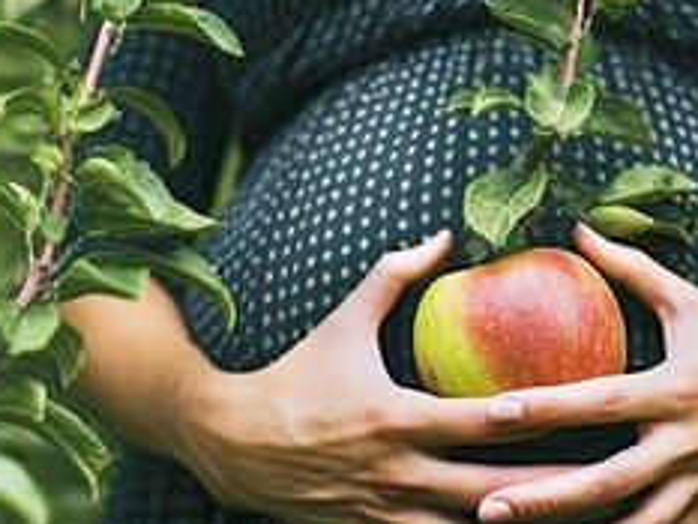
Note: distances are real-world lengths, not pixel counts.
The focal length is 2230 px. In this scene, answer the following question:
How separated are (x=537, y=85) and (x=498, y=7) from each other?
5 cm

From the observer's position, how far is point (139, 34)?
1.69 meters

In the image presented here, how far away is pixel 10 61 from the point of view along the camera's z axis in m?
2.64

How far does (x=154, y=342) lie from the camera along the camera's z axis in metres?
1.45

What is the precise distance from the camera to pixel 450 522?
4.12ft

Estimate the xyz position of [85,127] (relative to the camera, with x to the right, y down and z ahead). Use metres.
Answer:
(-0.13, -0.07, 1.13)

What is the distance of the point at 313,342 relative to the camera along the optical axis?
1.30 m

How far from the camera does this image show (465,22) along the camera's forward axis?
1451 millimetres

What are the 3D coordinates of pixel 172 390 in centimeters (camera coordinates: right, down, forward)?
(-11, 8, 140)

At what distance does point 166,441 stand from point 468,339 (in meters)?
0.30

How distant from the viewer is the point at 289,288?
1381mm

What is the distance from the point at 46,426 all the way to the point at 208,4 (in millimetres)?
661

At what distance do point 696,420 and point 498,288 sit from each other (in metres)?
0.15

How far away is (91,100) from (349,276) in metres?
0.26

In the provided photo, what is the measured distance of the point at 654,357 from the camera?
4.27 ft

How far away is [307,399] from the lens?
1287 mm

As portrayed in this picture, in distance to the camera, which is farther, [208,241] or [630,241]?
[208,241]

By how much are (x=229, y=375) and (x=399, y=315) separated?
113 mm

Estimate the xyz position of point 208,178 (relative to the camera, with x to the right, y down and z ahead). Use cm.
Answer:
(-11, -6, 173)
